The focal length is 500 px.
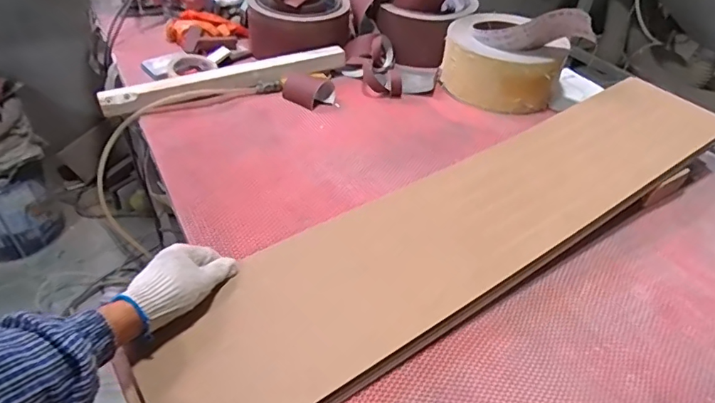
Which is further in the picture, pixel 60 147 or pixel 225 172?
pixel 60 147

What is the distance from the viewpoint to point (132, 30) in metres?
1.277

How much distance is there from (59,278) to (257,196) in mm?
1264

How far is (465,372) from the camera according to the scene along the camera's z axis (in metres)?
0.583

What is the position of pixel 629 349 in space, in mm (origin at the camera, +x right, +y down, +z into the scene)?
(338, 184, 612)

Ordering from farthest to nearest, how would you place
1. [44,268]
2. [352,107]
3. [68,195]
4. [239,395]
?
[68,195]
[44,268]
[352,107]
[239,395]

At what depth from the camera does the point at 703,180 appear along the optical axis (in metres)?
0.883

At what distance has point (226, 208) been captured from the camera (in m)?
0.776

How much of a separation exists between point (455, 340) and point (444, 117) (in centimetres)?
51.8

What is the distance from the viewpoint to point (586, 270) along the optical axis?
702 mm

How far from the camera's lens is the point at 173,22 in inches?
47.36

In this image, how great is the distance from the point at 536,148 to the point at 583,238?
18.0 cm

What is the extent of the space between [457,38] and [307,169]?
1.469 ft

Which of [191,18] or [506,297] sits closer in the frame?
[506,297]

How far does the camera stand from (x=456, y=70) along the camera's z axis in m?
1.041

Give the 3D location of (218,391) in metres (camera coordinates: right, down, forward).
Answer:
(-0.144, 0.197, 0.524)

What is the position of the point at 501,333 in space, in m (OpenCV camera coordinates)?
(0.181, 0.165, 0.622)

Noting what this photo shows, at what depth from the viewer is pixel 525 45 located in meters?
0.992

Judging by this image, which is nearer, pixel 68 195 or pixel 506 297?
pixel 506 297

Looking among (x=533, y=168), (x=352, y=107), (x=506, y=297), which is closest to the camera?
(x=506, y=297)

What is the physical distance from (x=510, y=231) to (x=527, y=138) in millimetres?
231

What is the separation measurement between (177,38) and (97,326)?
35.21 inches

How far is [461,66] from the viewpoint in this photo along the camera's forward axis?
3.363ft
